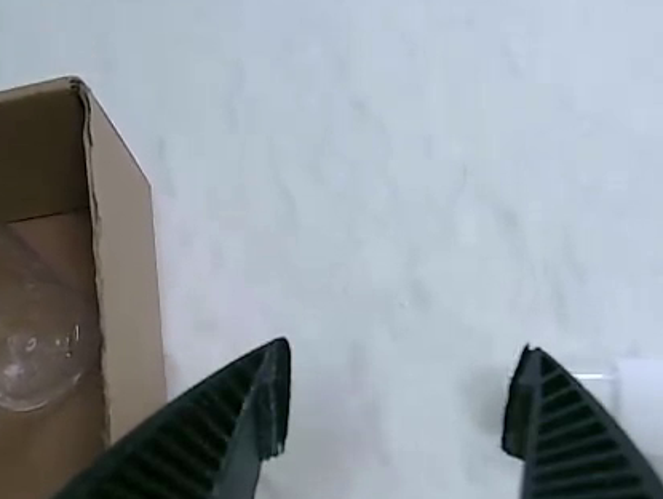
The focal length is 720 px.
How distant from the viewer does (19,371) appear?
0.685ft

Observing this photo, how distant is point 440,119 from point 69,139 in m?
0.112

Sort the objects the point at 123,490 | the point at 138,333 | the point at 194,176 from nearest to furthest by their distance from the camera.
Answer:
the point at 123,490
the point at 138,333
the point at 194,176

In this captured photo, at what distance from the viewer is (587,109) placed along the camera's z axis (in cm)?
22.7

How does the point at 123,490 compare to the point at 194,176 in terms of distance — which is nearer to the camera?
the point at 123,490

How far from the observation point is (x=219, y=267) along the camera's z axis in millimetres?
217

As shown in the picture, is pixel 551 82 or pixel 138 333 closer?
pixel 138 333

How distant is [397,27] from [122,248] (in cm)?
12.7

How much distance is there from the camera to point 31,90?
181 mm

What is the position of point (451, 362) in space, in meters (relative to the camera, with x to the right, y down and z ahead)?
(0.033, 0.031, 0.195)

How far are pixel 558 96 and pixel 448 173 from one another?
4.5 cm

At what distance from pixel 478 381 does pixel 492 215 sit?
0.169ft

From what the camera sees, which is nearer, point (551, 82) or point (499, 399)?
point (499, 399)

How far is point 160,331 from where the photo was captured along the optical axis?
20.8 cm

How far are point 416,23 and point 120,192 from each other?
0.121m

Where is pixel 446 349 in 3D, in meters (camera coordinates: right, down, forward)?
(0.032, 0.028, 0.197)

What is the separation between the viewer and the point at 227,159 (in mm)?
235

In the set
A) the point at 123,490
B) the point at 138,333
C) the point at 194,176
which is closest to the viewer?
the point at 123,490

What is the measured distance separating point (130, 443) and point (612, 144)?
0.572 feet

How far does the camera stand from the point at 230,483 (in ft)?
0.341

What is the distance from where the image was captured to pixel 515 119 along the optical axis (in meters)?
0.229

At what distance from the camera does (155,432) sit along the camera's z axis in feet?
0.347

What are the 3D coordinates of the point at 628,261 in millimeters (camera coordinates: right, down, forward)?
(84, 3, 202)
